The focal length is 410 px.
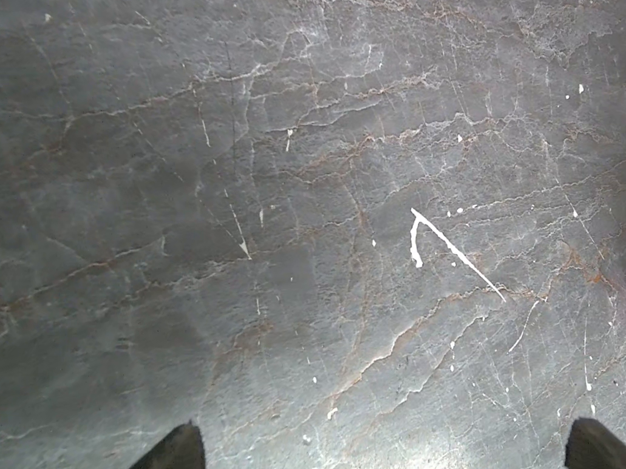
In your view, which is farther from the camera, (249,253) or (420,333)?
(420,333)

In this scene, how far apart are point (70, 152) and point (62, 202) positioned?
15mm

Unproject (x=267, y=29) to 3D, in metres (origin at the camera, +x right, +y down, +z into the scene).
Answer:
(-0.017, -0.076, 0.165)

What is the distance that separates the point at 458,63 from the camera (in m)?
0.197

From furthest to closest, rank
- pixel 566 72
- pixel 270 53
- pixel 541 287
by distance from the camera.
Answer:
pixel 566 72
pixel 541 287
pixel 270 53

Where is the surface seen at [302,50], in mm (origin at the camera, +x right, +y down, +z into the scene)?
(-3, -71, 169)

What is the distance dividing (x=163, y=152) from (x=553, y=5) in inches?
9.43

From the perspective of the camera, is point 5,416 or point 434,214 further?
point 434,214

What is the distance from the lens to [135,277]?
0.144 m

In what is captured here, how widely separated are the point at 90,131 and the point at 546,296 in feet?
0.707

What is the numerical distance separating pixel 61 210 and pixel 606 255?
272 millimetres

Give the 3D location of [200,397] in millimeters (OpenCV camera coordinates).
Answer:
(-36, 51, 147)

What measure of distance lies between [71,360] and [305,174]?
0.093 meters

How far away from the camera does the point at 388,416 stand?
0.555 ft

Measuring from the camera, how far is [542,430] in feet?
0.648

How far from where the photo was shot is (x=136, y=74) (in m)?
0.149

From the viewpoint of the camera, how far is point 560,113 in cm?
22.2

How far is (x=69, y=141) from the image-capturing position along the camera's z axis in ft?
0.463

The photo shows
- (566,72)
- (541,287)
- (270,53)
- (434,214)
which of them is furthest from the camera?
(566,72)

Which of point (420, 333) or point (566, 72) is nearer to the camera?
point (420, 333)

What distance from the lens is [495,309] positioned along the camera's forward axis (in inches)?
7.59

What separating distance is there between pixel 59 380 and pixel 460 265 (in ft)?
0.507

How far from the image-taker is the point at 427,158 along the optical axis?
0.186 meters
